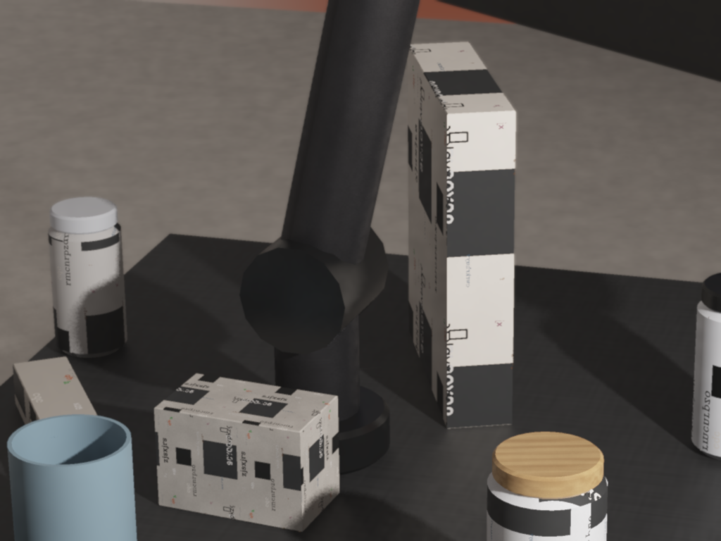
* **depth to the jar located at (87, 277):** 1.85 meters
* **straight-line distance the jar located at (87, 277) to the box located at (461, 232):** 0.35 meters
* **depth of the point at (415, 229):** 1.85 meters
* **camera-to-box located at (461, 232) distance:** 1.68 meters
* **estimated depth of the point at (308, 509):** 1.59 meters
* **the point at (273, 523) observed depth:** 1.59 meters
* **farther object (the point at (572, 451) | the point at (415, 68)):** The point at (415, 68)
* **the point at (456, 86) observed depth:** 1.72 meters
